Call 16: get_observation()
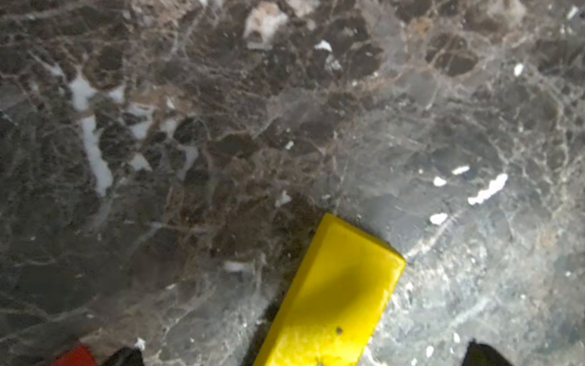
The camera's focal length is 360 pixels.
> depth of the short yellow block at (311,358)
The camera is separated from the short yellow block at (311,358) by 12.1 cm.
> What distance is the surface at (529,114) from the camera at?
Measured from the camera, the surface at (529,114) is 13.4 cm away.
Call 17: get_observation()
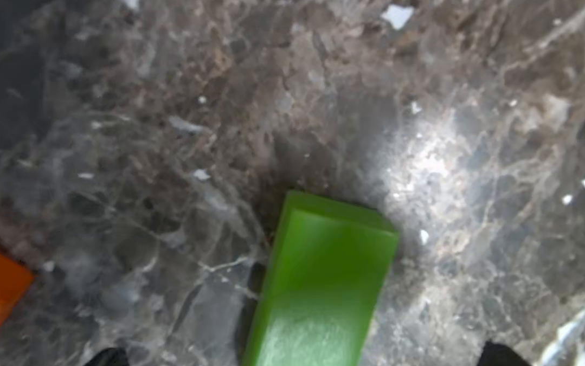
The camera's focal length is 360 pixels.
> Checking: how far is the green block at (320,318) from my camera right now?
Relative to the camera, the green block at (320,318) sits at a depth of 10.0 cm.
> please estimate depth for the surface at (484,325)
The surface at (484,325) appears at a camera distance of 12.4 cm.
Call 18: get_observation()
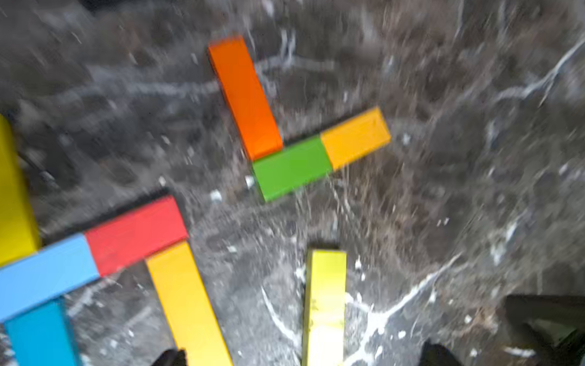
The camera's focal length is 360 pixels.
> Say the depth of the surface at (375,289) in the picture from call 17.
The estimated depth of the surface at (375,289) in the picture from call 17 from the camera is 9.9 cm.
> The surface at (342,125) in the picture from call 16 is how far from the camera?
The range from the camera to the surface at (342,125) in the picture from call 16 is 12.8 cm.
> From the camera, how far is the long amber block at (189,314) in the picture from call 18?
Relative to the camera, the long amber block at (189,314) in the picture from call 18 sits at a depth of 25.9 cm.
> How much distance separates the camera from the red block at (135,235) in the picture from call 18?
The z-distance from the camera to the red block at (135,235) in the picture from call 18 is 25.3 cm.
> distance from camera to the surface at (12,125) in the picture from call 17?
The surface at (12,125) in the picture from call 17 has a depth from the camera of 9.4 cm.
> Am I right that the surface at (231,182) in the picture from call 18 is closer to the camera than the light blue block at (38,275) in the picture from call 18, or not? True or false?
false
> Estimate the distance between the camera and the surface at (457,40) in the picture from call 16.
The depth of the surface at (457,40) in the picture from call 16 is 12.8 cm.
